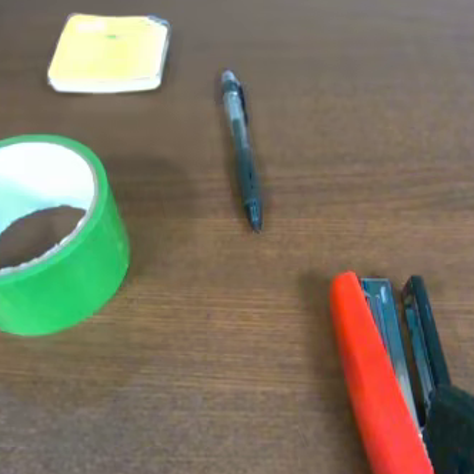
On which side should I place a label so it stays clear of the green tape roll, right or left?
right

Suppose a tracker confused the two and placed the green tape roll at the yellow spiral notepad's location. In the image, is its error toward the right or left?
right

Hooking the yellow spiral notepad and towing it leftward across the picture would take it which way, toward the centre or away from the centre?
away from the centre

